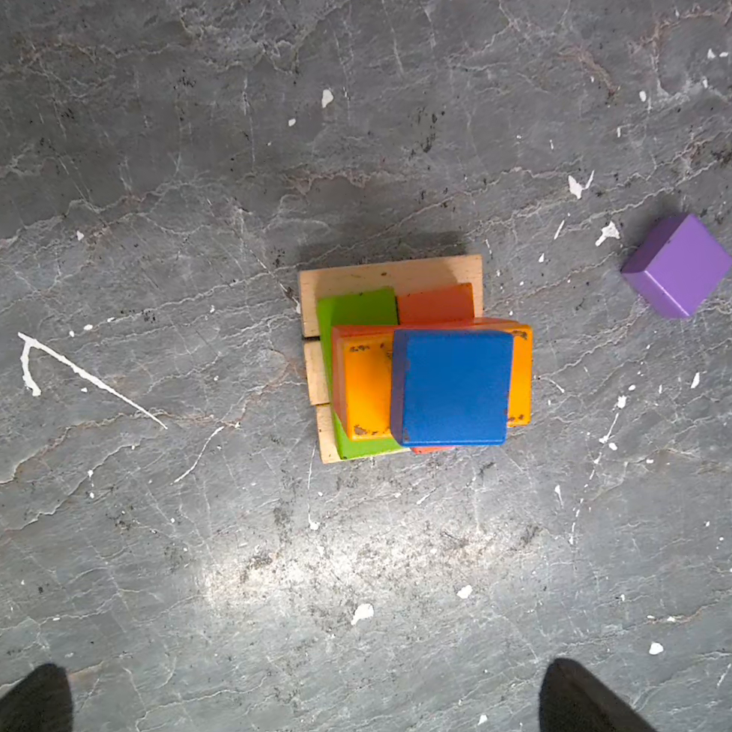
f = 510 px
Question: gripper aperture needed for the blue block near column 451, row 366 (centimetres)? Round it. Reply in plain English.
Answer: The blue block near column 451, row 366 is approximately 3 cm in width.

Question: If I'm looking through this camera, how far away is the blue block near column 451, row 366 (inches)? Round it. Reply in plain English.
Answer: In camera coordinates, the blue block near column 451, row 366 has a depth of 5 in.

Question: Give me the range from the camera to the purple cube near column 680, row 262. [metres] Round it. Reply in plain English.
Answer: The estimated depth of the purple cube near column 680, row 262 from the camera is 0.21 m.

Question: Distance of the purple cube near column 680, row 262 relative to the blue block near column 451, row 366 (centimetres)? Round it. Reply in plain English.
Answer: In the real scene, the blue block near column 451, row 366 and the purple cube near column 680, row 262 are separated by 15 cm, point to point.

